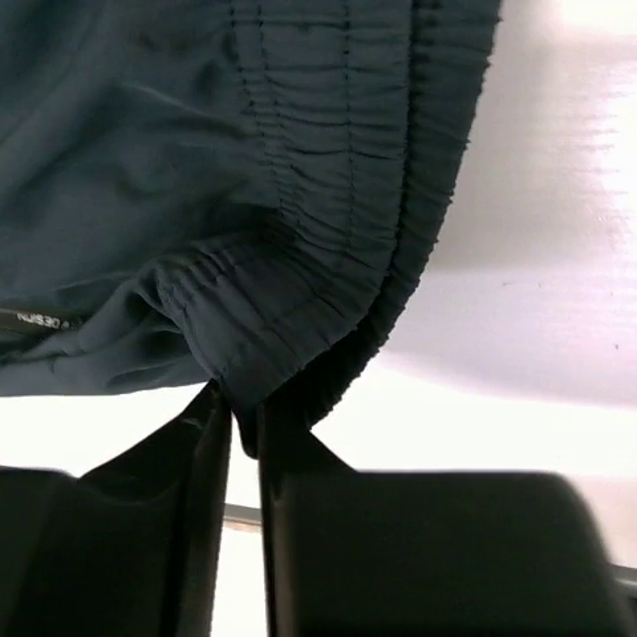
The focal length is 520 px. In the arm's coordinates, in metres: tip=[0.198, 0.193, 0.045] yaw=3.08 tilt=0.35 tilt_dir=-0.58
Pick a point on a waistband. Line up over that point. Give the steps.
Waistband: at (360, 199)
Where the gripper would land: (278, 310)
Offset right in the picture ≈ 0.023 m
Offset up in the picture ≈ 0.048 m
Picture right, in the arm's axes = (cos(yaw), sin(yaw)) = (cos(3.08), sin(3.08)) = (-0.998, 0.062)
Picture up, in the arm's axes = (-sin(yaw), cos(yaw)) = (-0.062, -0.998)
Move = offset right × picture right + offset up × picture up = 0.023 × (-0.998, 0.062) + 0.048 × (-0.062, -0.998) = (-0.026, -0.046) m
New position = tip + move = (0.198, 0.193) + (-0.026, -0.046) = (0.172, 0.147) m
Distance to move = √((-0.026)² + (-0.046)²) = 0.053 m
Lined up already (within 0.02 m)? 0.053 ≥ 0.02, so no
